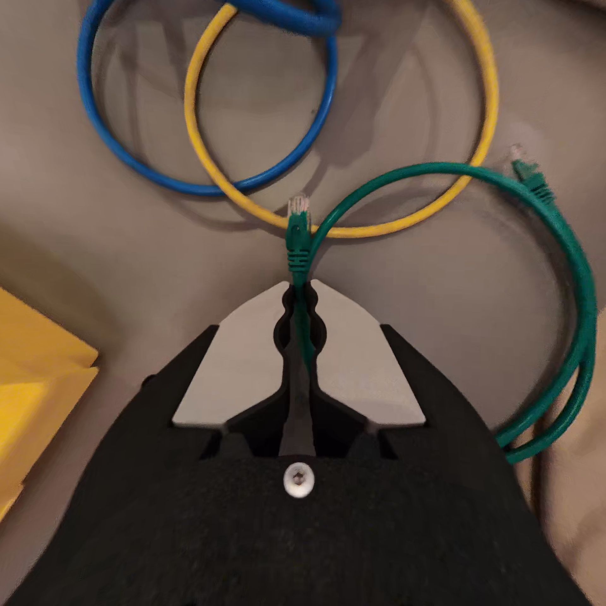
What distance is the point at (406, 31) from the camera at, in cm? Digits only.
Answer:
16.3
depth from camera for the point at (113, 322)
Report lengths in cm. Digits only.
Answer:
14.8
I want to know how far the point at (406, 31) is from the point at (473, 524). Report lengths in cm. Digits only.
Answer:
24.6
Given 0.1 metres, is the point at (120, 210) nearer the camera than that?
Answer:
no
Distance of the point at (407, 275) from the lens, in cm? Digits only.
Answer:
15.3
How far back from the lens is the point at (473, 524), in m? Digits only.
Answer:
0.043
